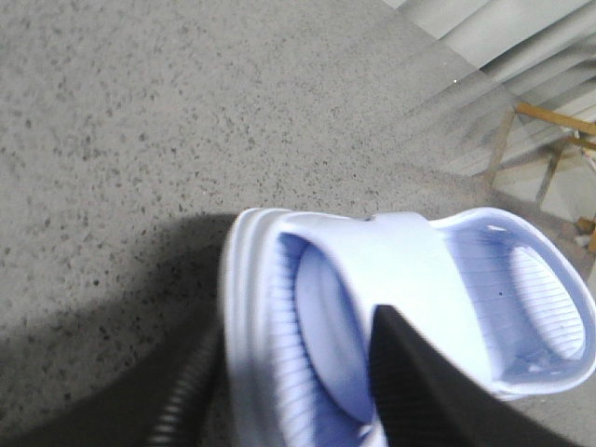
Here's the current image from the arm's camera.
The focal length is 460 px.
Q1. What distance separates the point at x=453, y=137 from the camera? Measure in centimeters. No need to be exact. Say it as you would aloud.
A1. fifty-one centimetres

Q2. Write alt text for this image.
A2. Close-up of a pale, curved object on a speckled grey surface, with dark gripper fingers in the foreground.

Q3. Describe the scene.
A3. A pale, curved object with rounded edges and open loops rests on a speckled grey surface. Dark, blurry gripper fingers reach in from the bottom edge. Something wooden is partly visible at the right, out of focus.

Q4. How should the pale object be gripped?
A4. Close the gripper gently on one of its rims, then lift slowly while checking that it doesn't slip.

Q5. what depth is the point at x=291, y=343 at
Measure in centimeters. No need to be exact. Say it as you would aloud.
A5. fifteen centimetres

